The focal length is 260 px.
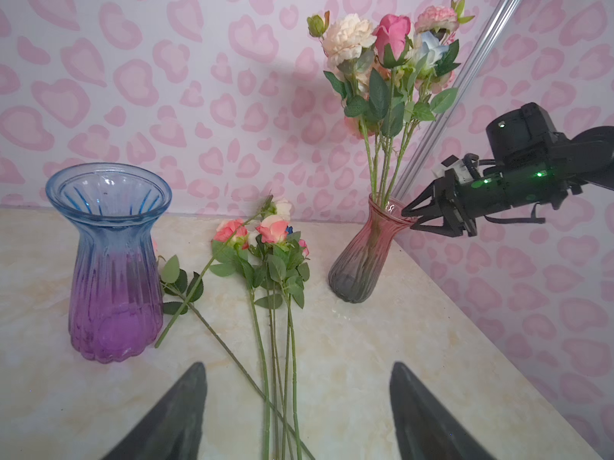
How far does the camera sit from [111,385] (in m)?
0.305

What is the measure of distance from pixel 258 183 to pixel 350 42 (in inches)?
15.75

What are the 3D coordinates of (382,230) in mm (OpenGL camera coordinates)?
(142, 0, -495)

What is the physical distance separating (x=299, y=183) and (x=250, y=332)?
1.399ft

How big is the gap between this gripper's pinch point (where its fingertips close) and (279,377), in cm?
32.6

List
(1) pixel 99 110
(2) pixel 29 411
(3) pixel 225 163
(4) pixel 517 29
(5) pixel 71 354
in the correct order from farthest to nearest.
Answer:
(4) pixel 517 29 > (3) pixel 225 163 > (1) pixel 99 110 > (5) pixel 71 354 > (2) pixel 29 411

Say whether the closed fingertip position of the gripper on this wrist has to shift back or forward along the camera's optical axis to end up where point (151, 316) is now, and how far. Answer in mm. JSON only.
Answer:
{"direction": "forward", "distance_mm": 233}

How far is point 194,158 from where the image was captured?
0.573m

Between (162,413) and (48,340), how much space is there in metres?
0.392

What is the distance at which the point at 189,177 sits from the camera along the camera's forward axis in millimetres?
591

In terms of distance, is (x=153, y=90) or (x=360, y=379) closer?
(x=360, y=379)

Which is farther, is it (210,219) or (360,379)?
(210,219)

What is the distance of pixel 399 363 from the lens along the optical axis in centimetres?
9.7

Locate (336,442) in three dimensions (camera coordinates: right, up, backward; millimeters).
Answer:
(40, -271, -352)

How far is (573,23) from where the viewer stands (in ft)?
1.942

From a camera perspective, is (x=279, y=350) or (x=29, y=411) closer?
(x=29, y=411)

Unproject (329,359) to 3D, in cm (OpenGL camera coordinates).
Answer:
(3.8, -21.0, -44.9)

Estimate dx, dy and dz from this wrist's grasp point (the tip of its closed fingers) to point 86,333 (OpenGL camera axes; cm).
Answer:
(-24.9, -6.1, -19.2)

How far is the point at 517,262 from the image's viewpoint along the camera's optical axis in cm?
67.3

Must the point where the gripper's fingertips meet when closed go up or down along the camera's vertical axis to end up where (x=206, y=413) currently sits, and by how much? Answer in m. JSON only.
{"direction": "down", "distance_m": 0.166}

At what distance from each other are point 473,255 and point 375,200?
0.451 metres

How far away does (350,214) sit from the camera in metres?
0.910

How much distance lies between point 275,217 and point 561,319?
2.231ft

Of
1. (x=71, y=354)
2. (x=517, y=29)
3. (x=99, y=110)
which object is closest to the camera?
(x=71, y=354)

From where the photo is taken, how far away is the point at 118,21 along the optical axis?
15.81 inches

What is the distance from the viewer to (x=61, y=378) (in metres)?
0.292

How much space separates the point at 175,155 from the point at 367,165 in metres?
0.545
